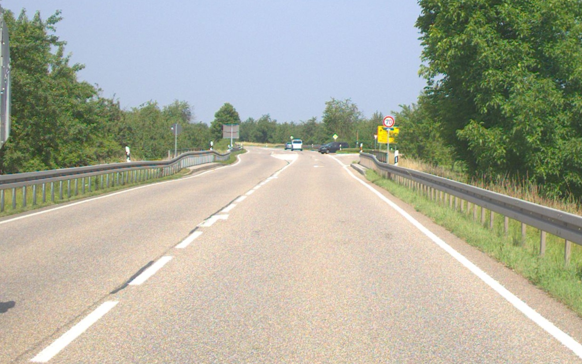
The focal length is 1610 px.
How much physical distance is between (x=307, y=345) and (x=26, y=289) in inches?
203

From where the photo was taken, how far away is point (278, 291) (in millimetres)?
16166

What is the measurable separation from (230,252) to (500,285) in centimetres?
535

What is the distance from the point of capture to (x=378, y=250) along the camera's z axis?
22.2 m

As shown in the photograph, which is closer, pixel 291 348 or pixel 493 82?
pixel 291 348

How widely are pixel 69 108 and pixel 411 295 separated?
3674 cm

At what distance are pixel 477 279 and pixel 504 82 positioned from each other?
35.9 metres

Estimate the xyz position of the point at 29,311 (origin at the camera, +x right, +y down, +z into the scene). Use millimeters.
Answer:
(-2309, 1131, 14267)

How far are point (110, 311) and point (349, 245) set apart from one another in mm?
9436

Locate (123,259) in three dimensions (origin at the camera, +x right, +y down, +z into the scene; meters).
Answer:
(-2.10, 0.97, 20.24)

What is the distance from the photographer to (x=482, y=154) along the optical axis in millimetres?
59897

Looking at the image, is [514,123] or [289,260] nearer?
[289,260]

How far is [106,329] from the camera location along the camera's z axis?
505 inches

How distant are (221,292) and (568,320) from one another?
3.83 metres

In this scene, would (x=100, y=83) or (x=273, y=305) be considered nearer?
(x=273, y=305)

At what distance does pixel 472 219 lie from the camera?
93.3 ft

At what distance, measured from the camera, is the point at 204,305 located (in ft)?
48.7

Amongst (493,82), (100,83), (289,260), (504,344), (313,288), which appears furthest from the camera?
(100,83)

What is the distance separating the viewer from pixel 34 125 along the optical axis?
14.1m

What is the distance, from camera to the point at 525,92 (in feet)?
173

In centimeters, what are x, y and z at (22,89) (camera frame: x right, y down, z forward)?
(-228, -78, 1372)

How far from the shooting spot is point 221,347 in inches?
469

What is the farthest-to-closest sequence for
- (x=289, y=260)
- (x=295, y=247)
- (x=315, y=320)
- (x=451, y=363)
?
(x=295, y=247)
(x=289, y=260)
(x=315, y=320)
(x=451, y=363)
